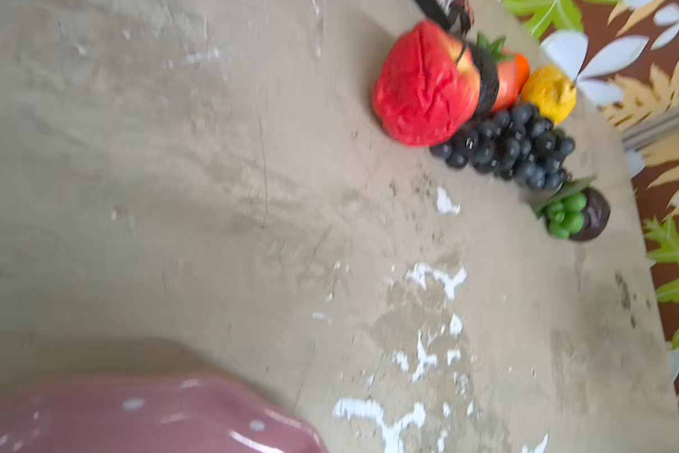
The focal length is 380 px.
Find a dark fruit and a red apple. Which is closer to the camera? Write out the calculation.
Dark fruit: pixel (547, 140), depth ≈ 36.1 cm
Red apple: pixel (427, 84), depth ≈ 24.8 cm
Depths: 24.8 < 36.1
Closer to the camera: red apple
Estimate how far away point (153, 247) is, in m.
0.17
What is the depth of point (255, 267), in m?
0.20
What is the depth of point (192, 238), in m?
0.18
